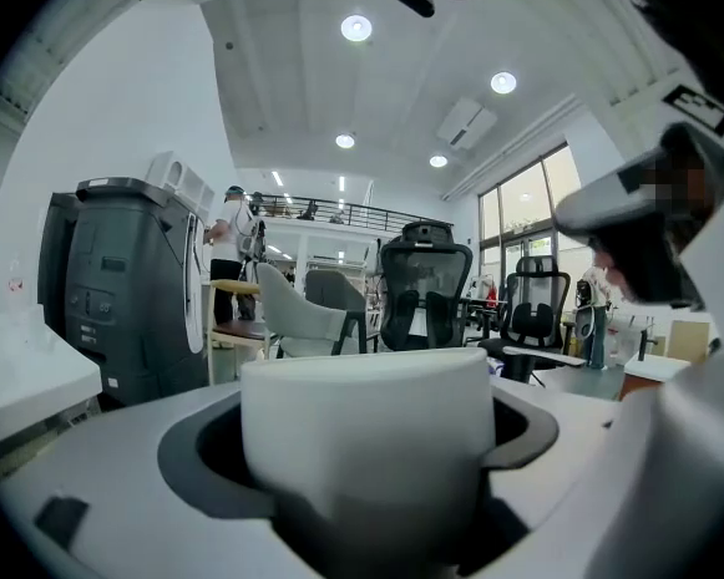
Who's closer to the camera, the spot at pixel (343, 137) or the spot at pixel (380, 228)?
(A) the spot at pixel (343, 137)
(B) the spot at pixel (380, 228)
A
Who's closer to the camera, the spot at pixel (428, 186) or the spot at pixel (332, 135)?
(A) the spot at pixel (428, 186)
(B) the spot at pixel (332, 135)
B
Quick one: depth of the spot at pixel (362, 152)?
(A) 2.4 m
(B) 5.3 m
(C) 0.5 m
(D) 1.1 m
B
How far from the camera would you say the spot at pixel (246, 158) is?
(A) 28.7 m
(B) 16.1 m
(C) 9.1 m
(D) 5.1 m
D
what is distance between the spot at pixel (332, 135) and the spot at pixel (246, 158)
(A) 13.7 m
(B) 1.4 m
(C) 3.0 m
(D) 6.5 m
C
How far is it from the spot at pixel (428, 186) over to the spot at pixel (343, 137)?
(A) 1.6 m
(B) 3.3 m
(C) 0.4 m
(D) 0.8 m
B
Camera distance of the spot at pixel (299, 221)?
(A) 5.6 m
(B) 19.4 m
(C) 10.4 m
A
